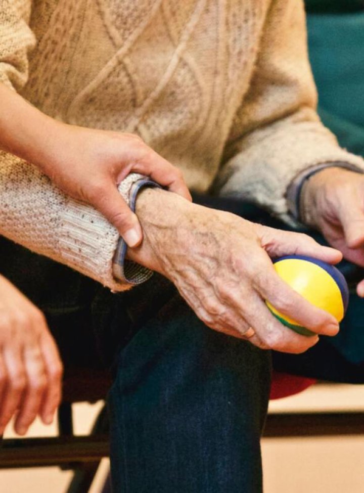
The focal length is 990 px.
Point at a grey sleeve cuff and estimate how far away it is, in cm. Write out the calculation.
Pixel: (120, 254)
Opposite edges: (127, 281), (140, 179)
Apparent size = sqrt((140 - 127)^2 + (281 - 179)^2) = 103 px
Real size: about 8.5 cm
Depth = focal length * real size / apparent size = 990 * 8.5 / 103 = 81.7 cm
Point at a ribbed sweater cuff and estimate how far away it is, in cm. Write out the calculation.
Pixel: (93, 239)
Opposite edges: (92, 278), (129, 175)
Apparent size = sqrt((129 - 92)^2 + (278 - 175)^2) = 109 px
Real size: about 9.1 cm
Depth = focal length * real size / apparent size = 990 * 9.1 / 109 = 82.7 cm
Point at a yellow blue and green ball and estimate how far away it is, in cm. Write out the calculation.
Pixel: (313, 287)
Opposite edges: (275, 260), (345, 311)
Apparent size = sqrt((345 - 275)^2 + (311 - 260)^2) = 87 px
Real size: about 6.5 cm
Depth = focal length * real size / apparent size = 990 * 6.5 / 87 = 74.0 cm
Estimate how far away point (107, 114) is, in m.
0.948
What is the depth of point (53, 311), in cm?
87.1
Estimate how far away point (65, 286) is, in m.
0.895
